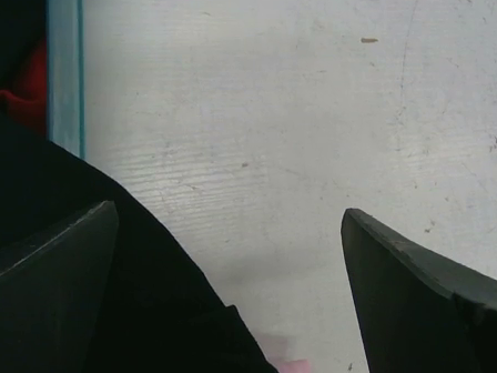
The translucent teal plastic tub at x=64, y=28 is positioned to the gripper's left.
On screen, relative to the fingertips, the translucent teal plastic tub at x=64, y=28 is higher.
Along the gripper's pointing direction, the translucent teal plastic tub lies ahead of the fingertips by 7.2cm.
